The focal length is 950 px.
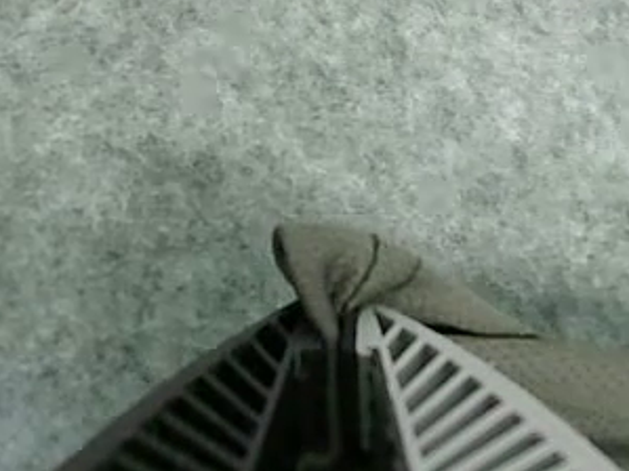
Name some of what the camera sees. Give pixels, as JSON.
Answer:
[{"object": "shirt", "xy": [596, 404]}]

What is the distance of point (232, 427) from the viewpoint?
10.7 cm

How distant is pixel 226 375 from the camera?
0.117 metres

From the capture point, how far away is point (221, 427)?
0.348ft

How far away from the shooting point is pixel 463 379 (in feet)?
0.361
